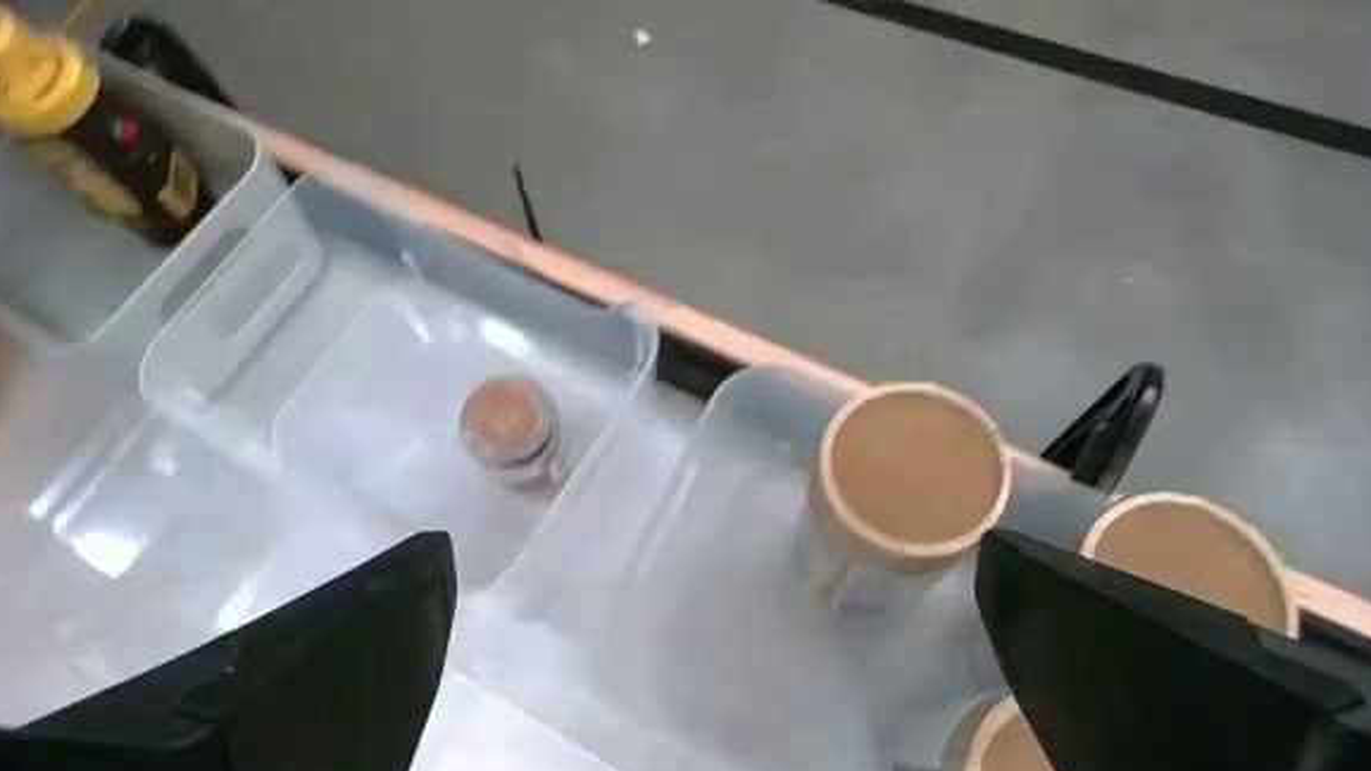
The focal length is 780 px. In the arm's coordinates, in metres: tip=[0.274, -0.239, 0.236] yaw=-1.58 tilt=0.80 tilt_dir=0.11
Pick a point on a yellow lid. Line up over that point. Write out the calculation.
Yellow lid: at (36, 93)
Where the gripper would land: (742, 718)
Offset right in the picture ≈ -0.317 m
Offset up in the picture ≈ 0.265 m
Picture right, in the arm's axes = (cos(yaw), sin(yaw)) = (cos(-1.58), sin(-1.58)) = (-0.009, -1.000)
Picture up, in the arm's axes = (-sin(yaw), cos(yaw)) = (1.000, -0.009)
Move = offset right × picture right + offset up × picture up = -0.317 × (-0.009, -1.000) + 0.265 × (1.000, -0.009) = (0.268, 0.315) m
Goal = tip + move = (0.274, -0.239) + (0.268, 0.315) = (0.542, 0.076) m
Length of the move = √(0.268² + 0.315²) = 0.414 m
Lined up before moving (within 0.02 m)? 0.414 ≥ 0.02, so no
